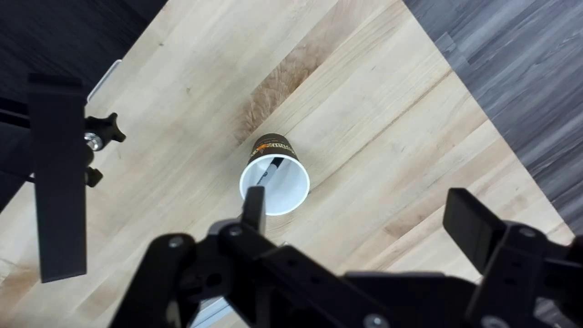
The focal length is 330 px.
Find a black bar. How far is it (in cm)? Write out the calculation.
Position in the image: (58, 182)
Endpoints: (55, 76), (68, 277)
Size in pixels = √((68 - 55)² + (277 - 76)²) = 201 px
Real size ≈ 16.7 cm
Depth = focal length × real size / size in pixels = 330 × 16.7 / 201 = 27.4 cm
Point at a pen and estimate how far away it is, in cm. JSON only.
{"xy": [270, 172], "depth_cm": 45.7}
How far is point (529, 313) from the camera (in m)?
0.072
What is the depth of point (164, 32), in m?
0.433
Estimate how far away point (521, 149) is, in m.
1.646
